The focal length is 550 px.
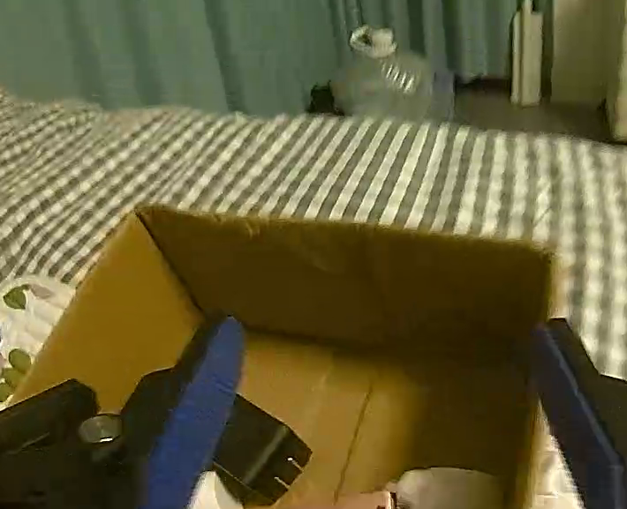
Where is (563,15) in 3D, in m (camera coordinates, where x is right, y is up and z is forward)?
(0.927, 0.885, 1.740)

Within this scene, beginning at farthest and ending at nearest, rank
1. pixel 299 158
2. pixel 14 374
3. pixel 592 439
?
pixel 299 158, pixel 14 374, pixel 592 439

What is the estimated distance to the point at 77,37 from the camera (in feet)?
3.820

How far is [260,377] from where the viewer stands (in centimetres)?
33.0

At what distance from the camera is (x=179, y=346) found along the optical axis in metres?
0.337

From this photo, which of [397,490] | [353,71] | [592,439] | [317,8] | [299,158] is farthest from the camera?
[317,8]

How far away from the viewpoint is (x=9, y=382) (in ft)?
1.151

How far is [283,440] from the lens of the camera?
26.1cm

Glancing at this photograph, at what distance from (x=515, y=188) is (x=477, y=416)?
0.611 ft

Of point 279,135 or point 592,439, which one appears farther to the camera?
point 279,135

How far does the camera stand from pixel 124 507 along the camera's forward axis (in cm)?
7.2

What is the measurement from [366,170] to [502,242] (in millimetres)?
231

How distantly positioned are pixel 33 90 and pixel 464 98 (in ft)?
5.400

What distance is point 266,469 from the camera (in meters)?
0.255

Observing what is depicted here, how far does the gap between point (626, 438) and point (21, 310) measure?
1.403 feet

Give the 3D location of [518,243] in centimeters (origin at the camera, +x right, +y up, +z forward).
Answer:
(8.5, 0.3, 21.7)

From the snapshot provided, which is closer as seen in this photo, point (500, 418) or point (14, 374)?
point (500, 418)

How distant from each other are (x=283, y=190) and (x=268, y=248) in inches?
6.66

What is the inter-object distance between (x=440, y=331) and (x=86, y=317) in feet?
0.610

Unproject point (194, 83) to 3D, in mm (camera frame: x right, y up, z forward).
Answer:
(-361, 495, 1534)

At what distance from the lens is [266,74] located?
1.847 metres

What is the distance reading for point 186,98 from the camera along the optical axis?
1516 mm

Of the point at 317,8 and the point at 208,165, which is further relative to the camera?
the point at 317,8
